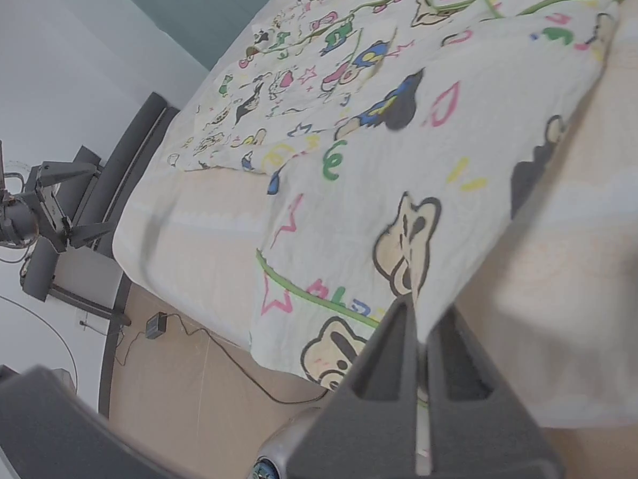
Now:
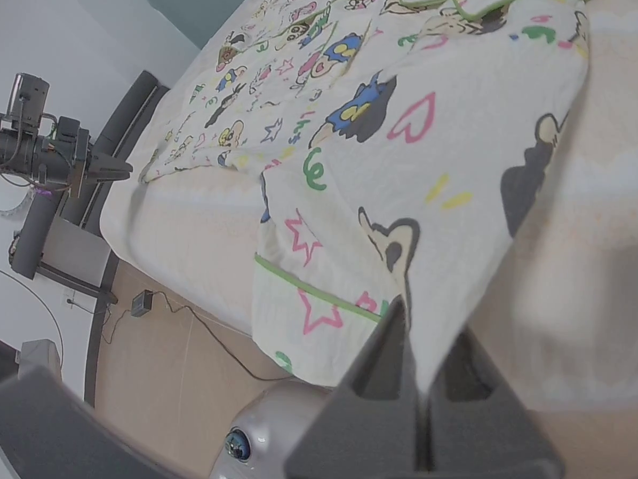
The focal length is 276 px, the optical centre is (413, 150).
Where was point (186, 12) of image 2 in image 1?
[193, 32]
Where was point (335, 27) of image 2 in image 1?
[360, 35]
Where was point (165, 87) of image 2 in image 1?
[175, 109]
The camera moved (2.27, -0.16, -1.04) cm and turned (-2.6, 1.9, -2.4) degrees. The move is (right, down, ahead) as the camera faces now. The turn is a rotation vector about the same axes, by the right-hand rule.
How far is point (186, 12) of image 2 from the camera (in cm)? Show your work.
Match in image 1: (193, 32)
Lens distortion: too large to triangulate
Estimated depth ≈ 161.5 cm
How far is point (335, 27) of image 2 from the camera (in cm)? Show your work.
Match in image 1: (360, 35)
Lens distortion: too large to triangulate
Estimated depth ≈ 24.1 cm
